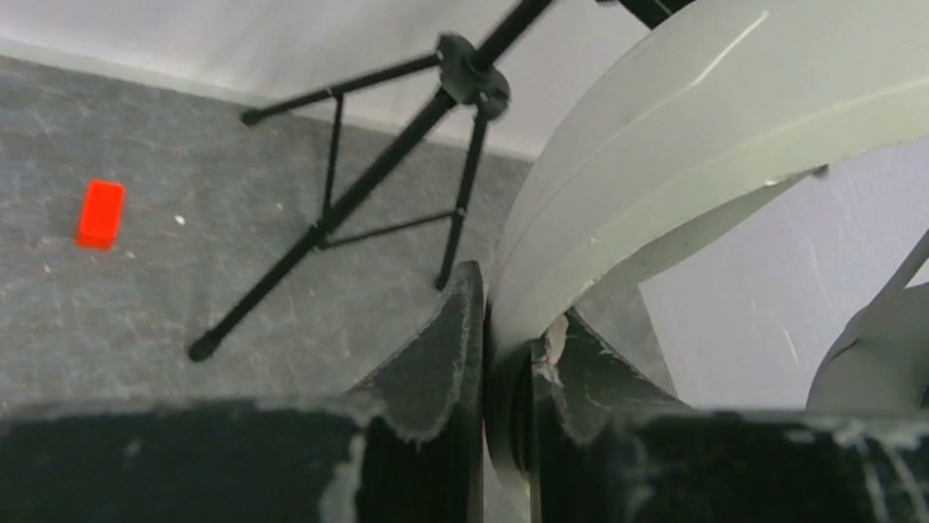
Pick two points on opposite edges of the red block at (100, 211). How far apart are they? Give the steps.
Real span ≈ 5.5 cm
Opposite edges: (94, 247), (107, 181)
Apparent span = √((107 - 94)² + (247 - 181)²) = 67 px
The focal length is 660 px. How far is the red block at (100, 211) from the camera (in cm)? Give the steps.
Distance = focal length × real span / apparent span = 660 × 5.5 / 67 = 54.2 cm
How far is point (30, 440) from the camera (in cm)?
3.4
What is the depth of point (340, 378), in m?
0.613
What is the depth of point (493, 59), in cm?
47.0
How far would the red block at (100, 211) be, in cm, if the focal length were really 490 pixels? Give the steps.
Distance = focal length × real span / apparent span = 490 × 5.5 / 67 = 40.2 cm
